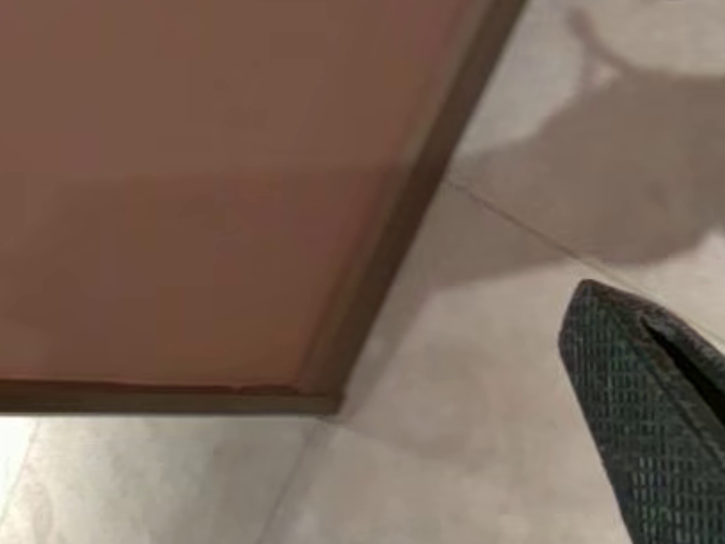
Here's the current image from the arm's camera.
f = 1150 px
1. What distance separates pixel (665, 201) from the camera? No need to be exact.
0.71 metres.
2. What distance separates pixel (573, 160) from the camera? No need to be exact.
0.75 metres.
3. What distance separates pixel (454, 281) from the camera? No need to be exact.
0.80 metres.
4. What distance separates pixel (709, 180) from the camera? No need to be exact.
0.70 metres.
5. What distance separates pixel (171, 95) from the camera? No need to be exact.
0.63 metres.
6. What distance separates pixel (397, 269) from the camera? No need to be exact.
0.84 metres.
